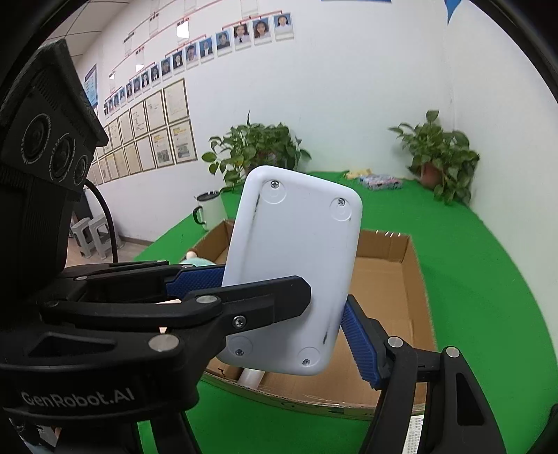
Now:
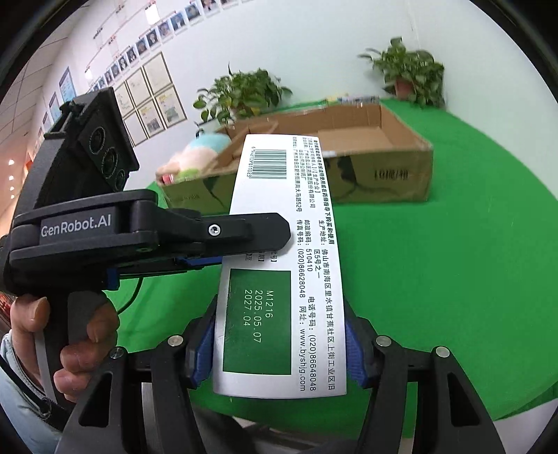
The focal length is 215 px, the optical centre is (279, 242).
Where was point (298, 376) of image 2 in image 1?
out of view
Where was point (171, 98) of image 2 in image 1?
[185, 133]
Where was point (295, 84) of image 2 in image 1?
[315, 147]
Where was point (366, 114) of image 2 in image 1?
[389, 246]
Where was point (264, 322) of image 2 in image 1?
out of view
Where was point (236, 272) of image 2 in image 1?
moved
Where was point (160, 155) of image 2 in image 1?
[166, 189]
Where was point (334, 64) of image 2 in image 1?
[362, 132]
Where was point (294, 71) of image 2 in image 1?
[317, 133]
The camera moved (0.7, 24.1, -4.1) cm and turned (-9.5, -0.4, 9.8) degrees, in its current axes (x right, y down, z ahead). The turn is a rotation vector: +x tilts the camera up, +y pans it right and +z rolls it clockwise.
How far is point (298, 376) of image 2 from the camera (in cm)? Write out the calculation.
Match in image 1: out of view, so can't triangulate
Depth by eye ≈ 8.2 cm
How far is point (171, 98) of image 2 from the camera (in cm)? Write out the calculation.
Match in image 1: (185, 133)
Lens distortion: too large to triangulate
Depth by eye ≈ 127.0 cm
